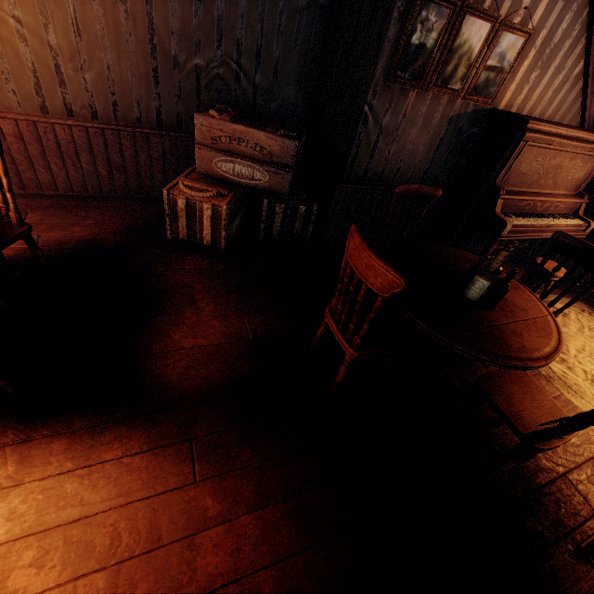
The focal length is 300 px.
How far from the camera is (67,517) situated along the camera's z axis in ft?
4.96

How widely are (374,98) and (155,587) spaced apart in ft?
13.0

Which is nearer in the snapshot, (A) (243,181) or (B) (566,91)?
(A) (243,181)

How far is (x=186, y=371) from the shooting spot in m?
2.23

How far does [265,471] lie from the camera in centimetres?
185

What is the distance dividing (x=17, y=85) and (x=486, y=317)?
4.77m

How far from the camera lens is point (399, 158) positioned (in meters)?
3.53

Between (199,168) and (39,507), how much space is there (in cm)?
310

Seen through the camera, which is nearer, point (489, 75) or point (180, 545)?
point (180, 545)

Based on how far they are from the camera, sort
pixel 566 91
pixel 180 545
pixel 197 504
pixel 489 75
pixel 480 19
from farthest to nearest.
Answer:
pixel 566 91 > pixel 489 75 > pixel 480 19 > pixel 197 504 > pixel 180 545

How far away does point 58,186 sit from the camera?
3.59 metres

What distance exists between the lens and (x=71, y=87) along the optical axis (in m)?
3.08

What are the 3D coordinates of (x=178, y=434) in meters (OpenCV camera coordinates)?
(-0.76, 0.88, 1.91)

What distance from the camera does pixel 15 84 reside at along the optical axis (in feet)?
9.62

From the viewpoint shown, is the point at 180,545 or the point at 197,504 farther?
the point at 197,504

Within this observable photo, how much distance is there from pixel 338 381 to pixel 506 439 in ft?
4.75

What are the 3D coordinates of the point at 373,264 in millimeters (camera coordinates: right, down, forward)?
(423, -182, 1643)

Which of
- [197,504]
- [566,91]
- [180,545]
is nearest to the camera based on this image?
[180,545]

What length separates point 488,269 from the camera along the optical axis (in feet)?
6.85

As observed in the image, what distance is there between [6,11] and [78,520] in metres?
4.08

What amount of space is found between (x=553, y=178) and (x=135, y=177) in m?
5.42

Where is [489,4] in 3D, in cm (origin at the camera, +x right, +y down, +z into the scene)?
(177, -270, 274)

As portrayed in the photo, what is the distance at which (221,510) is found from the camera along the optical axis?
1.66 m
